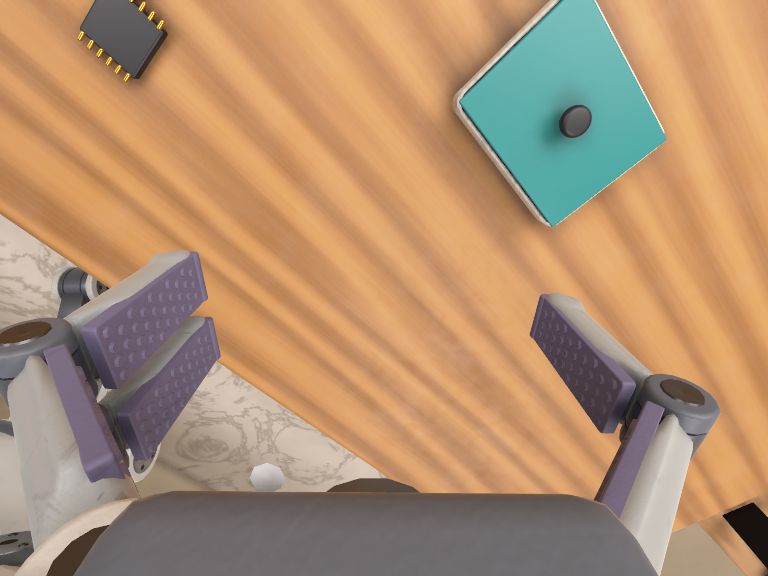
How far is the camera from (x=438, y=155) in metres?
0.31

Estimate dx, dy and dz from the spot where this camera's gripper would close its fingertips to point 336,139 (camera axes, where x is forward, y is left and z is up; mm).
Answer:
(168, 37, 135)

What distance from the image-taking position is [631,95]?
0.26m

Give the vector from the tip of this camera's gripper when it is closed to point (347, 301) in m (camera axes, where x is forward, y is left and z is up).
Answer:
(0.239, 0.035, -0.006)

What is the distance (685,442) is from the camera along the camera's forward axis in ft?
0.25

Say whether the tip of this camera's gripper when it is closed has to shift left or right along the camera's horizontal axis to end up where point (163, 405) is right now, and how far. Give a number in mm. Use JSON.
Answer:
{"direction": "left", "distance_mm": 61}

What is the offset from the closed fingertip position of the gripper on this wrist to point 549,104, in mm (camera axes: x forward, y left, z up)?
(132, -127, 146)

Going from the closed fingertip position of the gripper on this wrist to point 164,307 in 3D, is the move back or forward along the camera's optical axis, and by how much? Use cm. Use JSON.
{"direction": "back", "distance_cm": 3.0}

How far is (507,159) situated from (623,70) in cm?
9.6

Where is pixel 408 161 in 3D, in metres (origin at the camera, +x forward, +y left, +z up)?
(0.310, -0.021, 0.111)

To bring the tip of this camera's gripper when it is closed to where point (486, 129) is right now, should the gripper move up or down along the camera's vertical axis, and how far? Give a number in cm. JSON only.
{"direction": "up", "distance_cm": 13.0}

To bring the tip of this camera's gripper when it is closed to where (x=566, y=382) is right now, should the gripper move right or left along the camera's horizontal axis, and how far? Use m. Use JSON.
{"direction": "right", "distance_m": 0.061}

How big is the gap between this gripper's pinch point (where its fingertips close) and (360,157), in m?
0.21

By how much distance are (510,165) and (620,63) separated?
0.319 feet

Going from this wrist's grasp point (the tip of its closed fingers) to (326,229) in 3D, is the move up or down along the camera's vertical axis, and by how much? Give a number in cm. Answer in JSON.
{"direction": "up", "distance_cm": 6.4}

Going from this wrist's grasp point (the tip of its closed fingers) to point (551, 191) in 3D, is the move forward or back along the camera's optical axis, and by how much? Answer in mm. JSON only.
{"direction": "forward", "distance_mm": 162}

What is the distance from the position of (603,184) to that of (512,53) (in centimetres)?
12.8

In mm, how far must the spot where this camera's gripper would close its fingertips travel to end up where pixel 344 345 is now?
274

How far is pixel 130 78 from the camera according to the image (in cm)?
27.8

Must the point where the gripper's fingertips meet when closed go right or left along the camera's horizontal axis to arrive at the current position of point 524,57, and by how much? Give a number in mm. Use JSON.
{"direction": "right", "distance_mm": 103}
